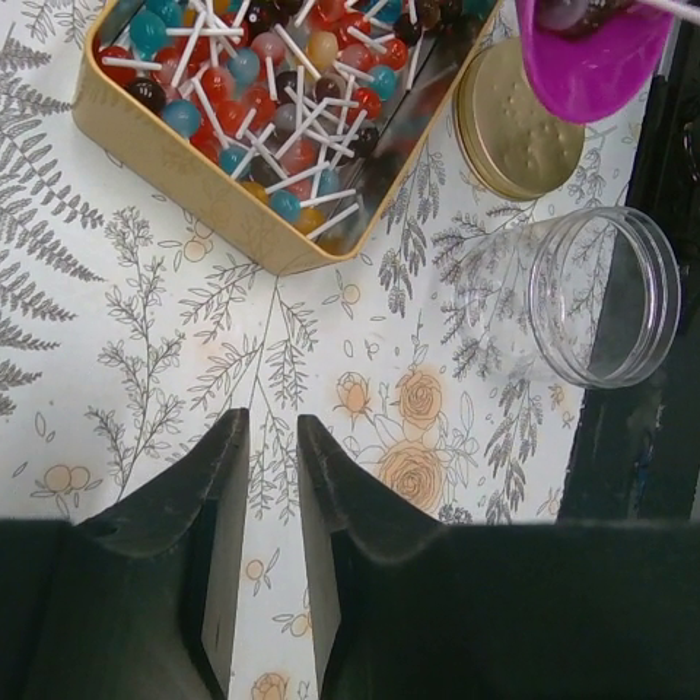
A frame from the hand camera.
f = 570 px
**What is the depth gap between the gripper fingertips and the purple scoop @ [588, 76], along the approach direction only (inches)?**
Approx. 2.4 inches.

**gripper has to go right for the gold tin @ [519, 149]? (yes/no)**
Yes.

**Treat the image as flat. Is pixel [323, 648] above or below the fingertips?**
In the image, pixel [323, 648] is below the fingertips.

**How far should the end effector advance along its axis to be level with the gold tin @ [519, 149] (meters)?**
It's 0.193 meters.

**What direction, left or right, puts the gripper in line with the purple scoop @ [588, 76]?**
The answer is right.

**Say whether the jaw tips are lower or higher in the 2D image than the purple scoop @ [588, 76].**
In the 2D image, the jaw tips appear lower than the purple scoop @ [588, 76].

